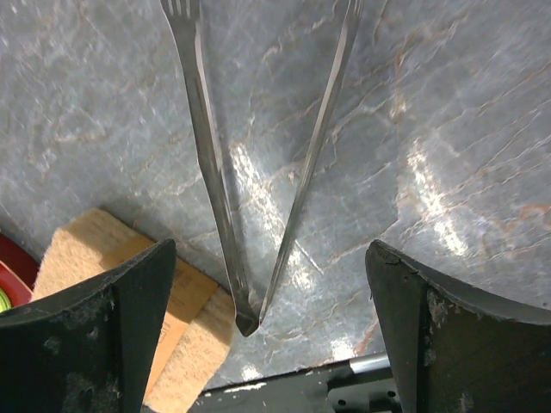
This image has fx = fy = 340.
Query: Looking at this photo, would you say the surface at (x=527, y=133) is nearer to the camera than the surface at (x=27, y=187)?
Result: yes
Query: distance camera the surface at (x=260, y=180)
Measure in meters.
Result: 0.235 meters.
Query: The surface at (x=29, y=227) or the surface at (x=89, y=144): which one is nearer the camera?
Result: Should be the surface at (x=89, y=144).
Query: Which is farther out, the surface at (x=325, y=50) or the surface at (x=444, y=333)?
Result: The farther one is the surface at (x=325, y=50).
